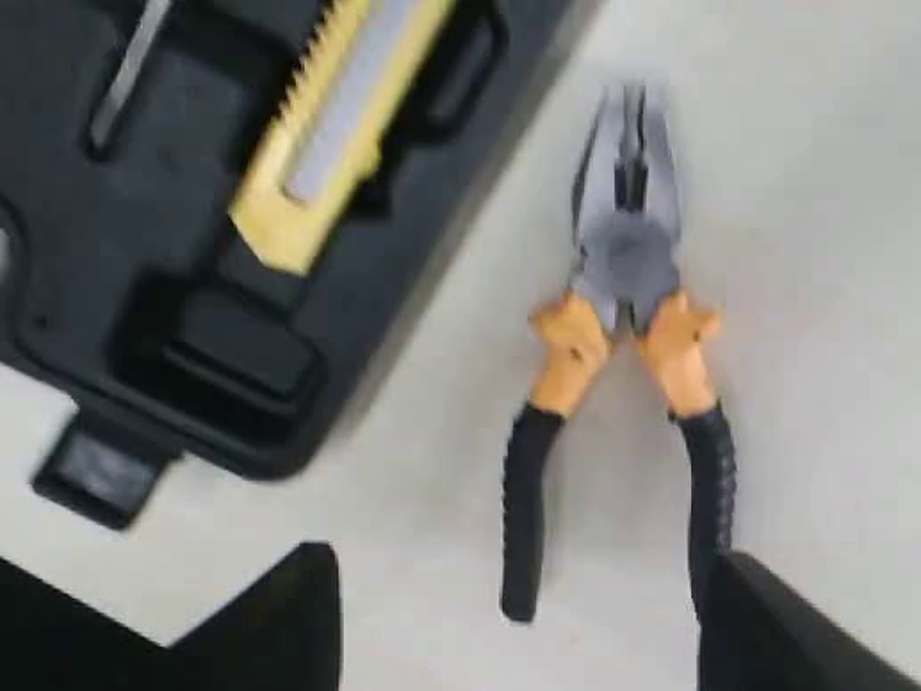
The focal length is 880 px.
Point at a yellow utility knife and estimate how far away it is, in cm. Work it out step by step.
Pixel: (369, 45)
Endpoints: (288, 97), (380, 143)
Size in pixels = sqrt((380 - 288)**2 + (143 - 97)**2) = 103 px
True size ~ 2.3 cm
Distance from the camera = focal length * true size / size in pixels = 880 * 2.3 / 103 = 19.7 cm
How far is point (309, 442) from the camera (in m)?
0.234
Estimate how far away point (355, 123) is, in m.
0.202
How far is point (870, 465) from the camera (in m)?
0.243
